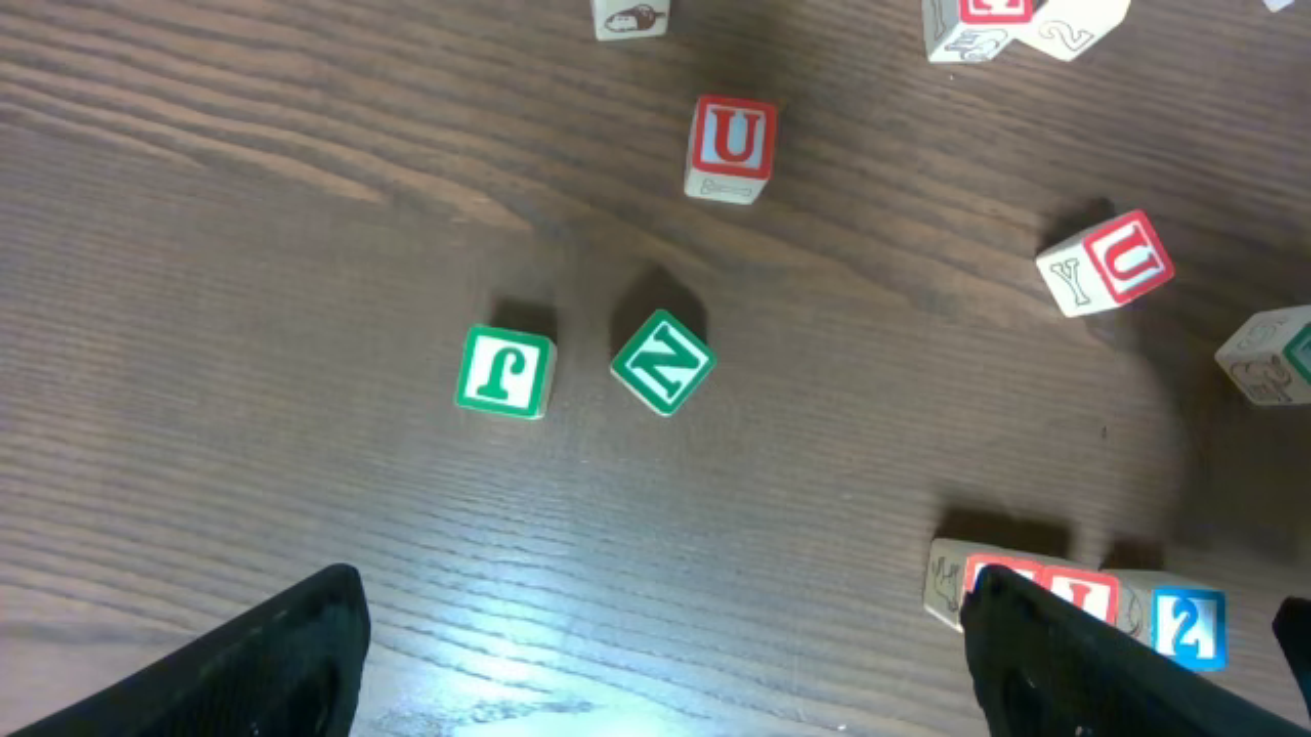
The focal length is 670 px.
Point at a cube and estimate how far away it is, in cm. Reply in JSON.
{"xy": [506, 369], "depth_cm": 23.9}
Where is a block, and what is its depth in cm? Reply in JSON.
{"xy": [734, 123], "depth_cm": 25.0}
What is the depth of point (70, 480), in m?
0.257
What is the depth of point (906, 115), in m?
0.287
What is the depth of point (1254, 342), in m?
0.276
